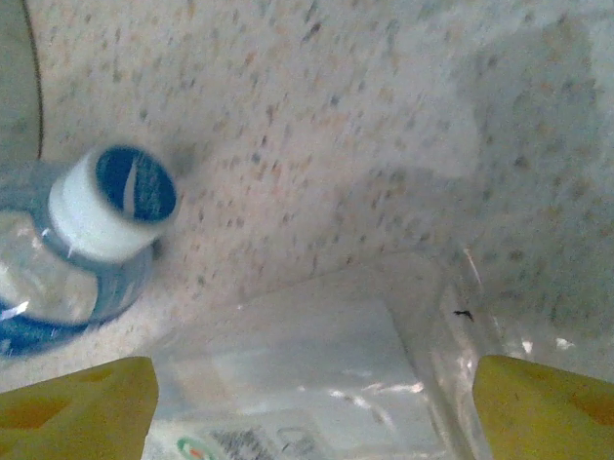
dist the surface at (11, 49) to the surface at (137, 415) (cm) ... 15.0
camera range to the surface at (490, 170) (cm) ... 9.7
distance from camera to the surface at (11, 49) (cm) ... 14.8
camera range to the surface at (137, 415) (cm) ... 8.3
distance from the surface at (490, 170) to the surface at (39, 209) (cm) ... 13.0
